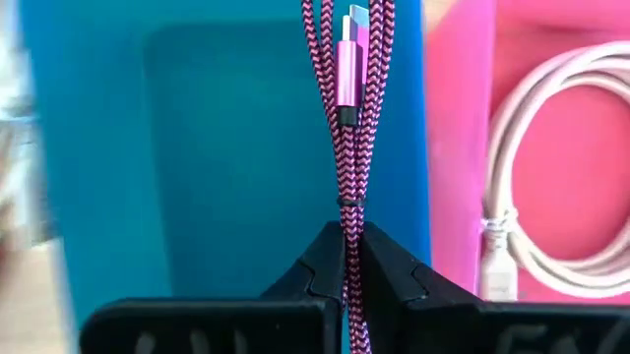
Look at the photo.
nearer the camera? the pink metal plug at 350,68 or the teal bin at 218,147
That's the pink metal plug.

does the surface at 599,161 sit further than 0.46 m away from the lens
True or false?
False

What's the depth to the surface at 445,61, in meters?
Estimated at 0.174 m.

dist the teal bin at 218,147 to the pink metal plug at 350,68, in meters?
Estimated: 0.100 m.

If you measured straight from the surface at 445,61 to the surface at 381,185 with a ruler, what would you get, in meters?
Just about 0.079 m.

